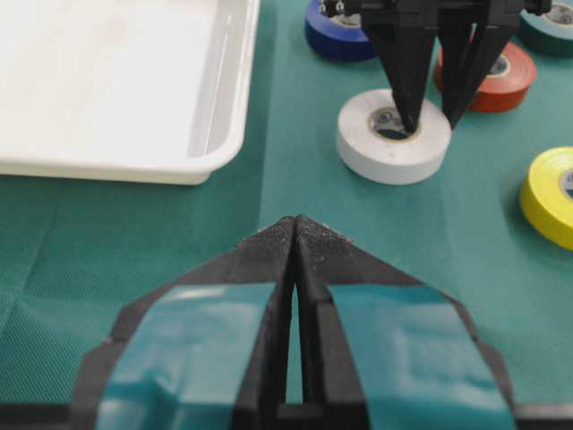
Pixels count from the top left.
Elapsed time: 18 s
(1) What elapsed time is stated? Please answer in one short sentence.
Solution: The stated elapsed time is 18 seconds.
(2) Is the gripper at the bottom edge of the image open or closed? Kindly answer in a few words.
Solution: It appears closed.
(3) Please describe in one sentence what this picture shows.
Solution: The picture shows a green work surface with a white tray and several coloured rolls resembling tape, with a black gripper with teal pads in the foreground and another set of black fingers at a white roll.
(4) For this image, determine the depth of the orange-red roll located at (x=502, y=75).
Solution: 39.7 cm
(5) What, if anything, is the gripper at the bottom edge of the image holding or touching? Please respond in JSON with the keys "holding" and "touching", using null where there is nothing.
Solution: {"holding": null, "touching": null}
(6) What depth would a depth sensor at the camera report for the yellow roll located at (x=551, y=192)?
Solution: 32.8 cm
